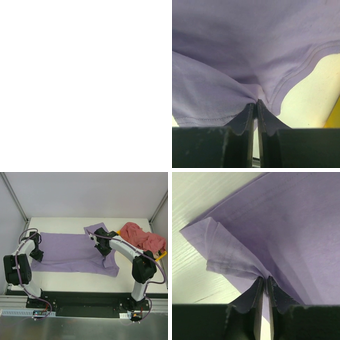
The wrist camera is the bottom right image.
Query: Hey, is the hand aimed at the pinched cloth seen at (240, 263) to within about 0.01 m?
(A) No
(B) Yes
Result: A
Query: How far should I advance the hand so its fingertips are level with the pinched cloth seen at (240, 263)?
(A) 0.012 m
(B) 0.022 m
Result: B
